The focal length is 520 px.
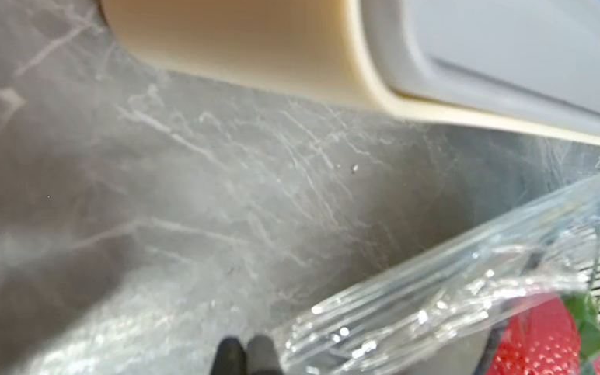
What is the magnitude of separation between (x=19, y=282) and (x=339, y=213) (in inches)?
3.49

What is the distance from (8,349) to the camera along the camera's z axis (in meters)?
0.093

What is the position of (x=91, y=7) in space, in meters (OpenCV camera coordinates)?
(-0.038, -0.030, 0.087)

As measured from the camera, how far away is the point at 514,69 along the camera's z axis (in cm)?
7.8

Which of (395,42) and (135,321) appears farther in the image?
(135,321)

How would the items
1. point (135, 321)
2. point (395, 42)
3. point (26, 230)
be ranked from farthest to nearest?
point (135, 321) > point (26, 230) > point (395, 42)

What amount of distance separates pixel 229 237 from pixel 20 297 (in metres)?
0.047

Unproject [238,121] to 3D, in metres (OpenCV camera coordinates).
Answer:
(-0.015, -0.015, 0.120)

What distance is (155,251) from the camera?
0.367 ft

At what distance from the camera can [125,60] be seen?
9.5 centimetres

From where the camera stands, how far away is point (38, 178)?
8.9 cm

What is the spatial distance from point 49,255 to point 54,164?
1.6cm

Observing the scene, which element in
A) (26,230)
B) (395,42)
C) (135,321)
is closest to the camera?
(395,42)

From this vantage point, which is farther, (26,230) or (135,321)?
(135,321)

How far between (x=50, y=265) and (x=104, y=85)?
0.032 meters

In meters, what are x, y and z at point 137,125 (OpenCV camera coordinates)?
(-0.032, -0.012, 0.100)

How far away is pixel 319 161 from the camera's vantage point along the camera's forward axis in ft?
0.474

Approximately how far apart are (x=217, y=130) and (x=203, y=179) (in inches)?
0.42

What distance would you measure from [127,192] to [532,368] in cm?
14.0

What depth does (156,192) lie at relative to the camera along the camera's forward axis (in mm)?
108

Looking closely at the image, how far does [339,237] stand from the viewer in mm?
159

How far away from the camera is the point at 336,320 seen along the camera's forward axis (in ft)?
0.526

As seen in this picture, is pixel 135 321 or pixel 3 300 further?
pixel 135 321
